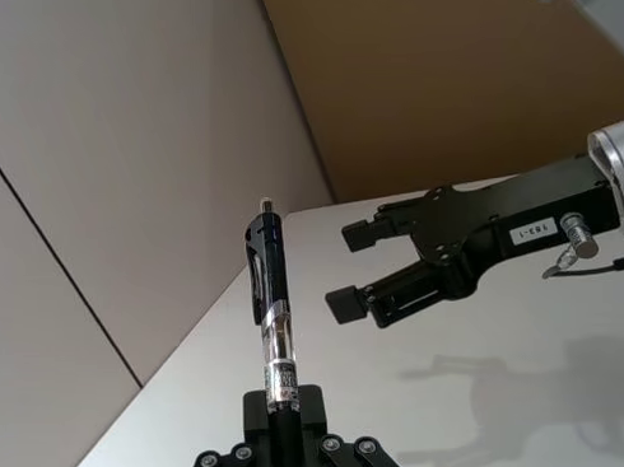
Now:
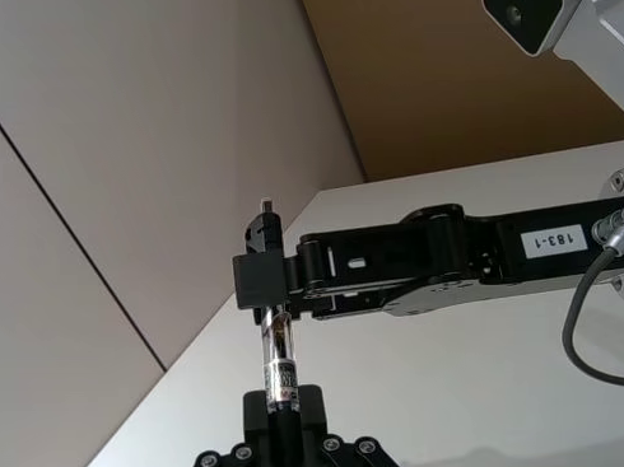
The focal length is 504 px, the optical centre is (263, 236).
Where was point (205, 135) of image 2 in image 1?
[181, 153]
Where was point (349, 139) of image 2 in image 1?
[318, 161]
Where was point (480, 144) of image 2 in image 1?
[443, 165]
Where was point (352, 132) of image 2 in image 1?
[321, 154]
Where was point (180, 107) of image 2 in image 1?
[156, 125]
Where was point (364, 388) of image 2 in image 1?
[342, 394]
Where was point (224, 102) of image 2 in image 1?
[199, 121]
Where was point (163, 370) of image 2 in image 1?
[139, 387]
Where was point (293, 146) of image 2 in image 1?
[265, 166]
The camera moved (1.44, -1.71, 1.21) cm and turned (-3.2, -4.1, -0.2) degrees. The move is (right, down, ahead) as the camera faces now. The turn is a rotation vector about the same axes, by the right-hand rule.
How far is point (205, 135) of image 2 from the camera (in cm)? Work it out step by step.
Match in image 1: (181, 153)
Lens distortion: small
Corrected for the turn = (181, 153) rotated by (3.2, 4.1, 0.2) degrees = (217, 124)
Parallax in x = 217 - 205 = 12 px
Pixels from centre = 217 - 263 = -46 px
Depth = (focal length × move right - pixels from centre × move ahead) / parallax = (504 × 1.44 - (-46) × 1.21) / 12 = (725.76 - (-55.66)) / 12 = 781.42 / 12 = 65.1 cm
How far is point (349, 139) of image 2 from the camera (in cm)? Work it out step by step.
Match in image 1: (318, 161)
Lens distortion: small
Corrected for the turn = (318, 161) rotated by (3.2, 4.1, 0.2) degrees = (356, 131)
Parallax in y = 131 - 139 = -8 px, too small to triangulate
Depth ≈ 90.3 cm
